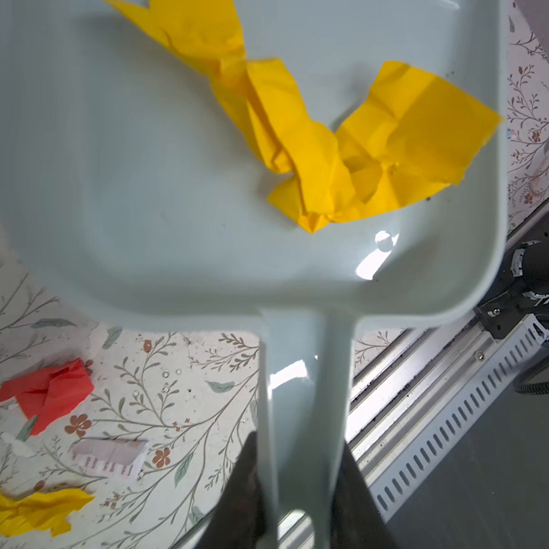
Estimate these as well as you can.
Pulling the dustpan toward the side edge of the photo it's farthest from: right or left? right
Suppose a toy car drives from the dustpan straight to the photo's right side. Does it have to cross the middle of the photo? yes
